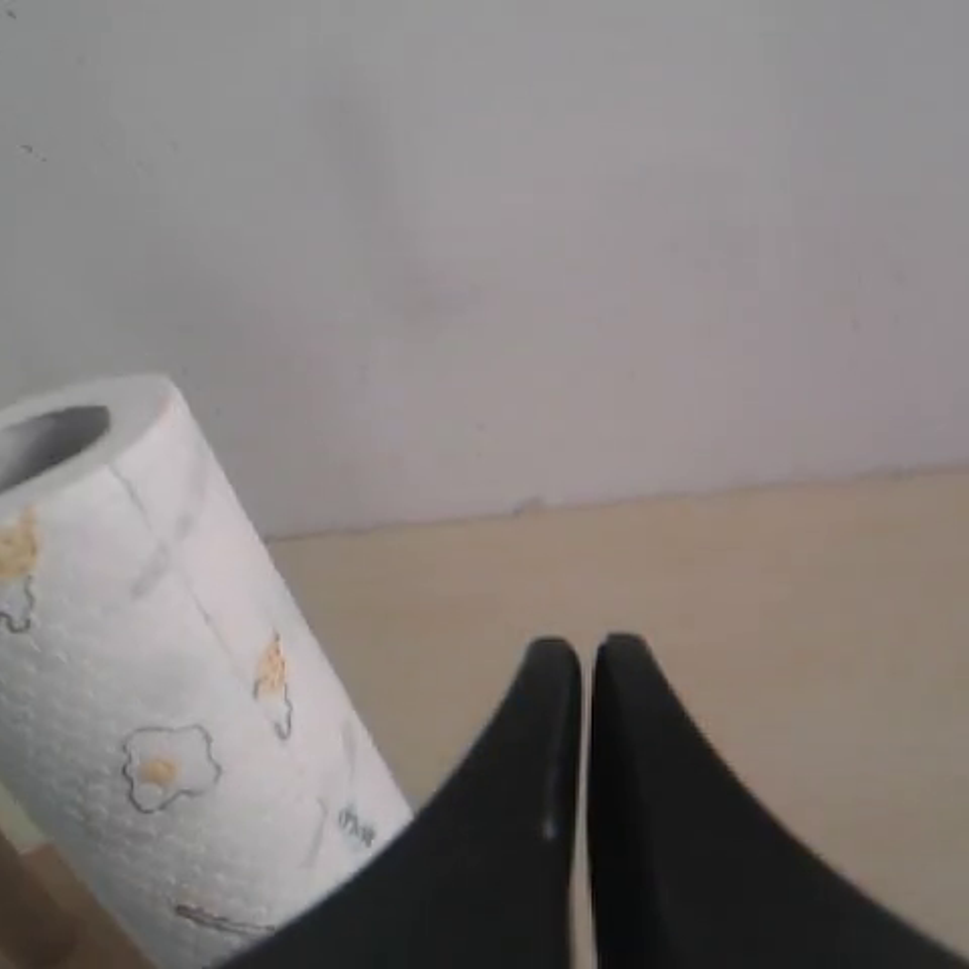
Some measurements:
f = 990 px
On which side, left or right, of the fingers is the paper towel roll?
Left.
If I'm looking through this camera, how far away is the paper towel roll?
231 mm.
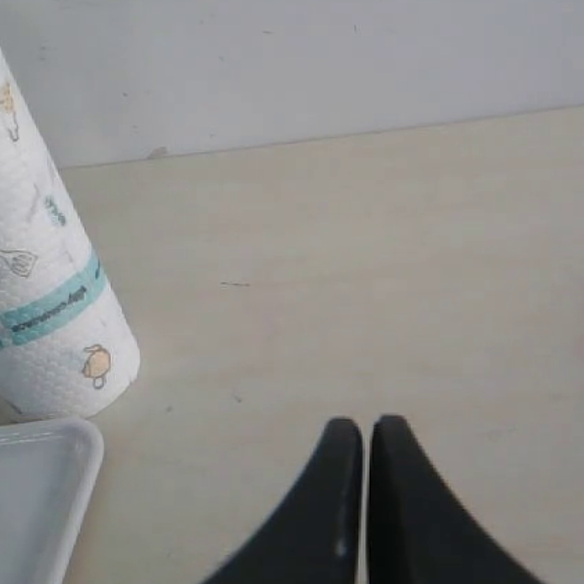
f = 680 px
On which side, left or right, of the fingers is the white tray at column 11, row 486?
Left.
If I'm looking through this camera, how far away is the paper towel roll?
342 mm.
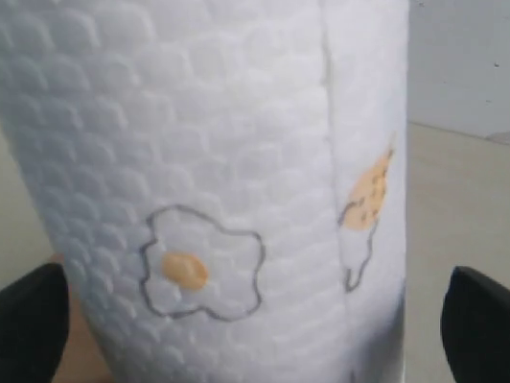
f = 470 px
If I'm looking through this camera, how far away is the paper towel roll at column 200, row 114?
62 mm.
